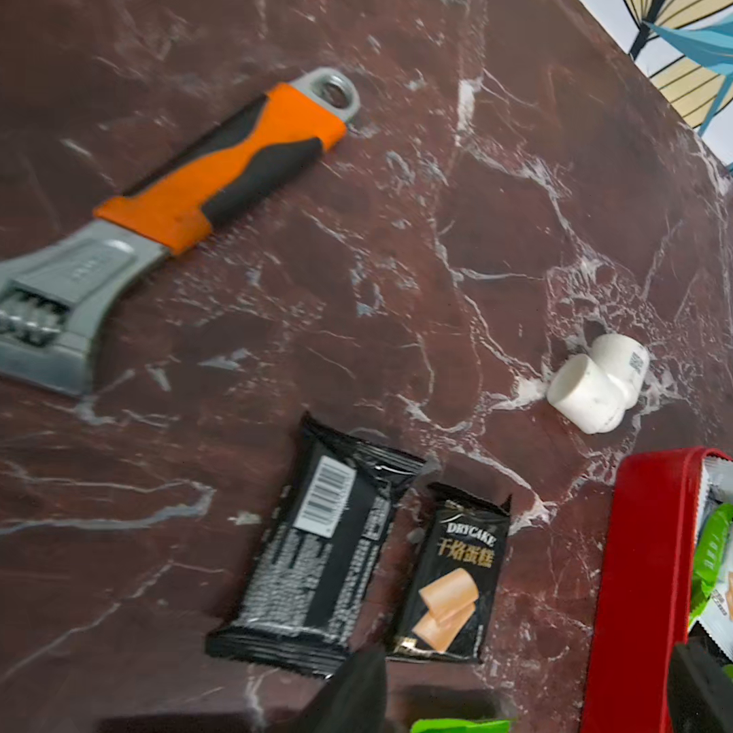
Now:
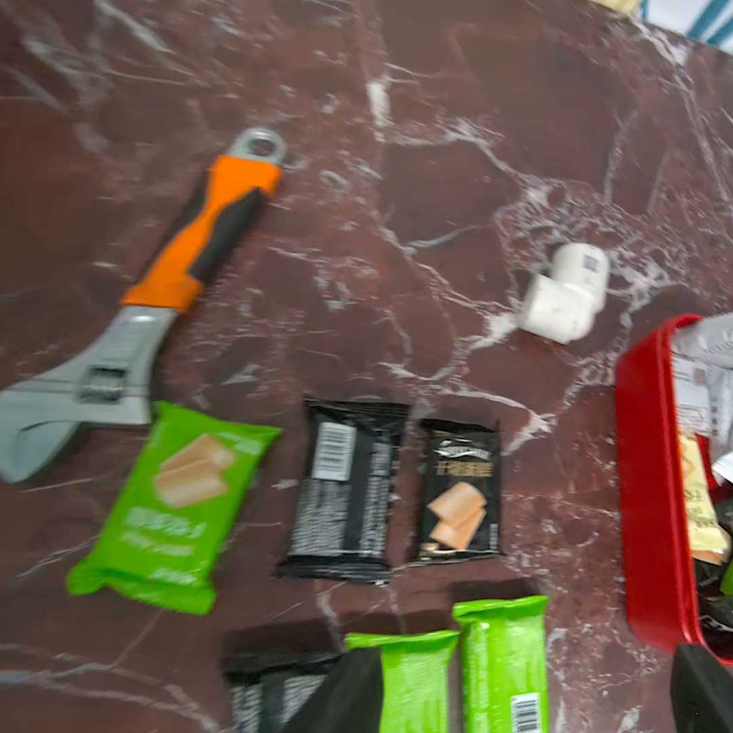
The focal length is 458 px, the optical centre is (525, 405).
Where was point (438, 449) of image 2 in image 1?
[445, 522]
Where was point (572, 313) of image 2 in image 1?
[610, 407]
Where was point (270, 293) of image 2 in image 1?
[291, 268]
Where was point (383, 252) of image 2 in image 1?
[431, 268]
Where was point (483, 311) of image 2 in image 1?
[514, 370]
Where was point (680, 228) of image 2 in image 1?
[695, 346]
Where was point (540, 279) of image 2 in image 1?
[588, 362]
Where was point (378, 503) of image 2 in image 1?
[360, 575]
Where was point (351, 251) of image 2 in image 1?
[397, 254]
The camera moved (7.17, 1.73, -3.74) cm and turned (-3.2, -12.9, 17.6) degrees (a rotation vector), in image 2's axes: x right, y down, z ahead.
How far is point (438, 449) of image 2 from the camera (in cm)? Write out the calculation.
Same point in image 1: (445, 522)
Lens distortion: small, but non-square pixels can throw off triangulation
Depth ≈ 24.5 cm
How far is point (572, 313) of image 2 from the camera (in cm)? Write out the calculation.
Same point in image 1: (610, 407)
Lens distortion: small
With the camera's turn undone = (610, 407) rotated by (3.2, 12.9, -17.6) degrees = (714, 337)
Disparity in x = 714 - 572 = 142 px
Pixels from centre = 714 - 525 = 189 px
Depth = (focal length * move right - pixels from centre * move ahead) / disparity = (458 * 7.17 - 189 * (-3.74)) / 142 = (3283.86 - (-706.86)) / 142 = 3990.72 / 142 = 28.1 cm
